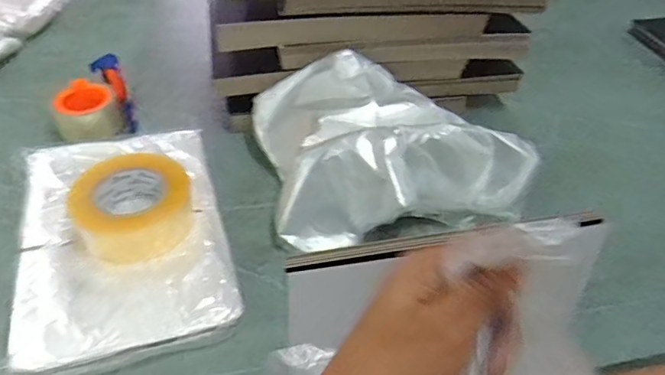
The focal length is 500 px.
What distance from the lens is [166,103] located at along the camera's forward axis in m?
0.85

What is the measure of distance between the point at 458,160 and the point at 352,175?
13.5 centimetres

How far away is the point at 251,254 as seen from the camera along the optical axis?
0.59 meters

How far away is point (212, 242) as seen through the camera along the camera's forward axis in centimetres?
59.4

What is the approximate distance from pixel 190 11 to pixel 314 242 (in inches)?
25.41

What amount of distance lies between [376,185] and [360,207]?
35mm

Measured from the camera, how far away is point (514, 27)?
80.6 centimetres

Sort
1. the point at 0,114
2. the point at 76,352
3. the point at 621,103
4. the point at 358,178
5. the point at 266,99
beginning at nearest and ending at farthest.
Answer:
1. the point at 76,352
2. the point at 358,178
3. the point at 266,99
4. the point at 0,114
5. the point at 621,103

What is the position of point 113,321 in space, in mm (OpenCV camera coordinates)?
(-219, 134, 499)

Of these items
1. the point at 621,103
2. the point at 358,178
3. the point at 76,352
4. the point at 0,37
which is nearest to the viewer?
the point at 76,352

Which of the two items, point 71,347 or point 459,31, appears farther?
point 459,31

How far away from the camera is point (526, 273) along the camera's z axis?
0.21m

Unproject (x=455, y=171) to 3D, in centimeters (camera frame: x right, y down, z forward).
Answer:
(15.1, -2.0, 61.6)

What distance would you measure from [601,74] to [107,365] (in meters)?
1.00

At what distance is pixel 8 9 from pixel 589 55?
111.5 cm

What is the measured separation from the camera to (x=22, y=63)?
87.3 cm

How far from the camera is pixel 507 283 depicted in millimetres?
213

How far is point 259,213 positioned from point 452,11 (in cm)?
38.3

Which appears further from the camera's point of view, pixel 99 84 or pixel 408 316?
pixel 99 84

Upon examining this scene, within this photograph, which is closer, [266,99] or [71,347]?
[71,347]

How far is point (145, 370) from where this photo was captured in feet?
1.57

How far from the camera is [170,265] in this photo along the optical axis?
1.798ft

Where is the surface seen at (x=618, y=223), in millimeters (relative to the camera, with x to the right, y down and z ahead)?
(378, 47, 659)
